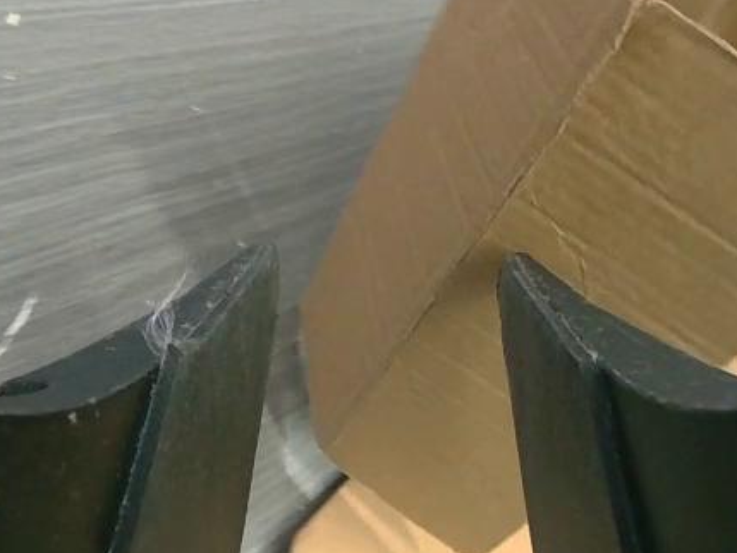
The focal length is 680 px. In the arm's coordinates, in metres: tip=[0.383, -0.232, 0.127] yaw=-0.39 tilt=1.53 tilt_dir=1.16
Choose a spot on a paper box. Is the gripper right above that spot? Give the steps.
Paper box: at (564, 212)
Going straight down, the gripper lands at: (211, 400)
Offset right in the picture ≈ 0.024 m
Offset up in the picture ≈ 0.001 m
Picture right, in the arm's axes = (cos(yaw), sin(yaw)) = (cos(-0.39), sin(-0.39)) = (0.925, -0.380)
Picture up, in the arm's axes = (-sin(yaw), cos(yaw)) = (0.380, 0.925)
Move = offset right * picture right + offset up * picture up = 0.024 * (0.925, -0.380) + 0.001 * (0.380, 0.925) = (0.023, -0.008) m
New position = tip + move = (0.383, -0.232) + (0.023, -0.008) = (0.406, -0.240) m
Distance to move = sqrt(0.023^2 + (-0.008)^2) = 0.024 m
Lined up (within 0.02 m)? 0.024 >= 0.02, so no
